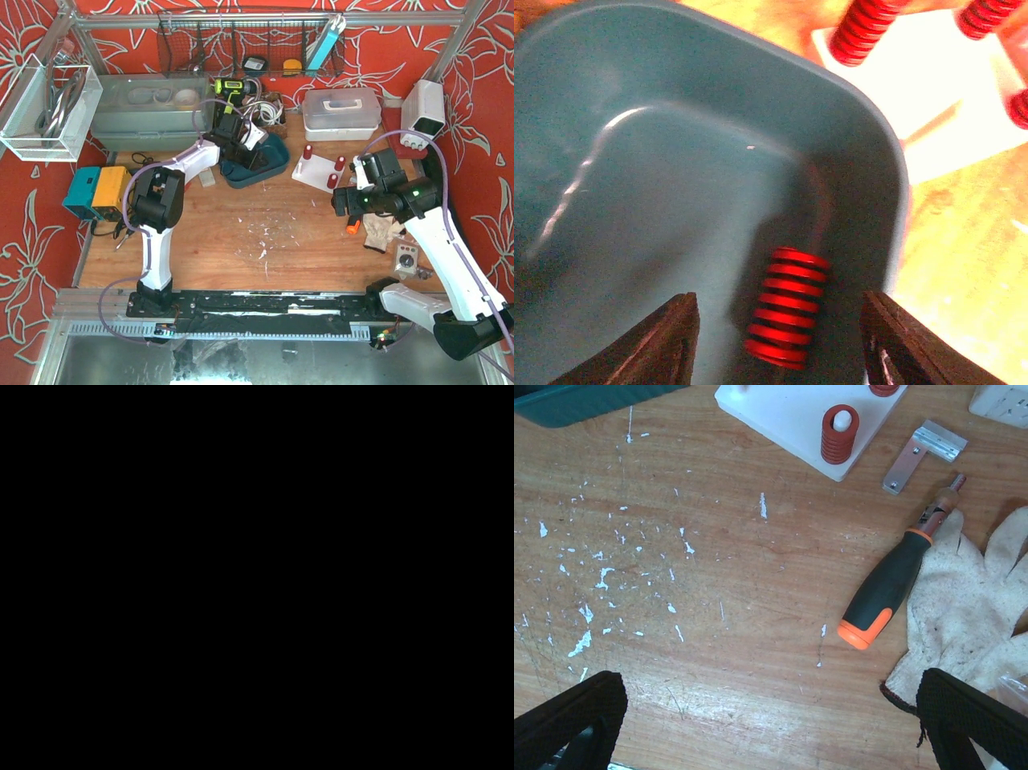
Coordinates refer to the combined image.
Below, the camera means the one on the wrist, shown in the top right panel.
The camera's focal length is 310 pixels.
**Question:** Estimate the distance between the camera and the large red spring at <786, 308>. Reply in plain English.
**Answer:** From the lens, the large red spring at <786, 308> is about 0.148 m away.

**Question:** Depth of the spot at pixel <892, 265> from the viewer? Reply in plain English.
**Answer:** From the viewpoint of this photo, the spot at pixel <892, 265> is 0.124 m away.

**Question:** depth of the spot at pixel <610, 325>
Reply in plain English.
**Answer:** The spot at pixel <610, 325> sits 0.148 m from the camera.

